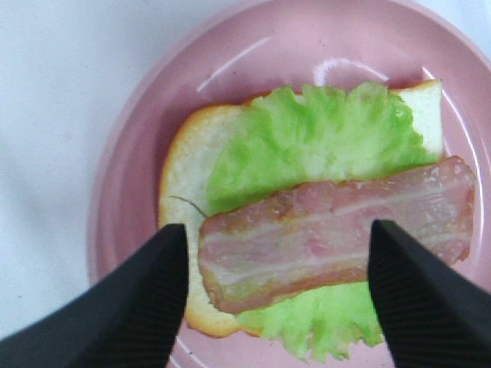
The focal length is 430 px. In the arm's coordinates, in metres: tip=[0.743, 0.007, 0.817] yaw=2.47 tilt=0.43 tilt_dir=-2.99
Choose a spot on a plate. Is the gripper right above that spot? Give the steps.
Plate: at (332, 34)
Where the gripper would land: (239, 215)
Gap right in the picture ≈ 0.047 m
Gap up in the picture ≈ 0.076 m
Picture right, in the arm's axes = (cos(yaw), sin(yaw)) = (cos(2.47), sin(2.47)) = (-0.783, 0.622)
Picture up, in the arm's axes = (-sin(yaw), cos(yaw)) = (-0.622, -0.783)
Move = gap right * picture right + gap up * picture up = 0.047 * (-0.783, 0.622) + 0.076 * (-0.622, -0.783) = (-0.084, -0.030) m
Target = tip + move = (0.743, 0.007) + (-0.084, -0.030) = (0.659, -0.023) m
Distance to move = sqrt((-0.084)^2 + (-0.030)^2) = 0.089 m
Lined up (within 0.02 m)? 0.089 >= 0.02, so no
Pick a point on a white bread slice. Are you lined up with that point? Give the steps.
White bread slice: at (207, 128)
Where the gripper would land: (239, 215)
Gap right in the picture ≈ -0.011 m
Gap up in the picture ≈ 0.033 m
Picture right, in the arm's axes = (cos(yaw), sin(yaw)) = (cos(2.47), sin(2.47)) = (-0.783, 0.622)
Picture up, in the arm's axes = (-sin(yaw), cos(yaw)) = (-0.622, -0.783)
Move = gap right * picture right + gap up * picture up = -0.011 * (-0.783, 0.622) + 0.033 * (-0.622, -0.783) = (-0.012, -0.033) m
Target = tip + move = (0.743, 0.007) + (-0.012, -0.033) = (0.731, -0.026) m
Distance to move = sqrt((-0.012)^2 + (-0.033)^2) = 0.035 m
Lined up (within 0.02 m)? 0.035 >= 0.02, so no
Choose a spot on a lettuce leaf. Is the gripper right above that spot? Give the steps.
Lettuce leaf: at (324, 132)
Where the gripper would land: (239, 215)
Gap right in the picture ≈ 0.038 m
Gap up in the picture ≈ 0.031 m
Picture right, in the arm's axes = (cos(yaw), sin(yaw)) = (cos(2.47), sin(2.47)) = (-0.783, 0.622)
Picture up, in the arm's axes = (-sin(yaw), cos(yaw)) = (-0.622, -0.783)
Move = gap right * picture right + gap up * picture up = 0.038 * (-0.783, 0.622) + 0.031 * (-0.622, -0.783) = (-0.049, -0.001) m
Target = tip + move = (0.743, 0.007) + (-0.049, -0.001) = (0.694, 0.006) m
Distance to move = sqrt((-0.049)^2 + (-0.001)^2) = 0.049 m
Lined up (within 0.02 m)? 0.049 >= 0.02, so no
